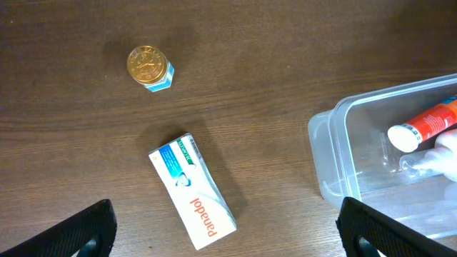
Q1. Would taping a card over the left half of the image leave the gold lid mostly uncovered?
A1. no

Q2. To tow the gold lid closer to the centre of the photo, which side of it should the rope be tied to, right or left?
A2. right

